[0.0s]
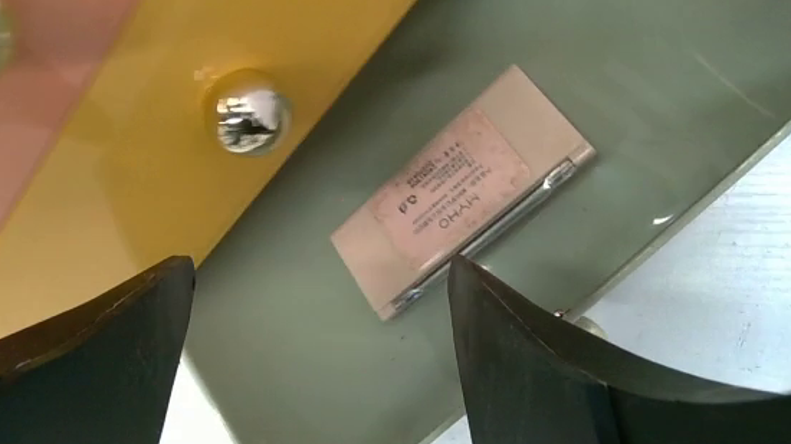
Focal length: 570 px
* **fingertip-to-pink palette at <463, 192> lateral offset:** Right: 5.2 cm
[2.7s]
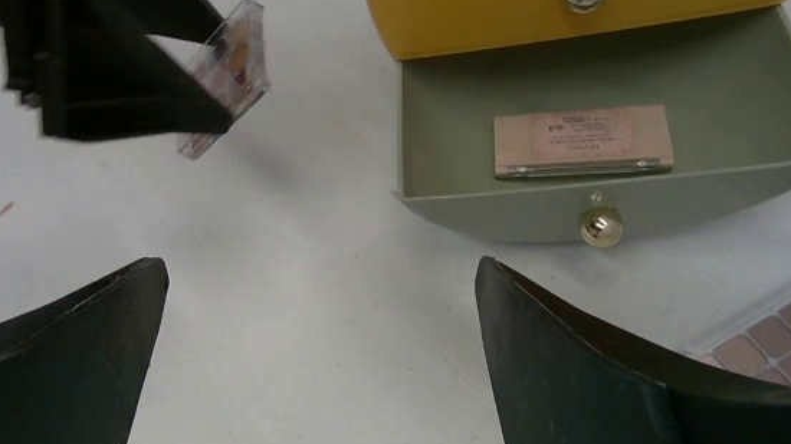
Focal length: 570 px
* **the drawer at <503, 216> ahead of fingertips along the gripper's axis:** 11.6 cm
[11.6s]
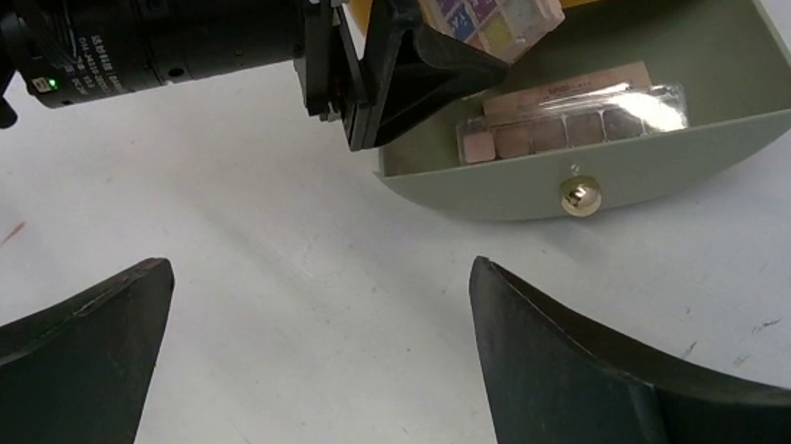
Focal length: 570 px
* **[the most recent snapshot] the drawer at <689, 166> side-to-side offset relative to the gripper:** Right: 19.4 cm
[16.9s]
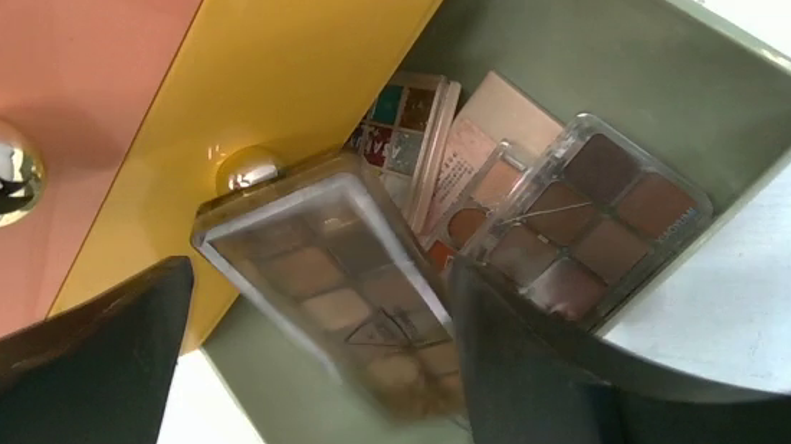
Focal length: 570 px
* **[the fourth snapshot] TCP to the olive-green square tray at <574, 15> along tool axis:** 8.0 cm
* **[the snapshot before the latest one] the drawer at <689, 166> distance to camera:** 30.5 cm
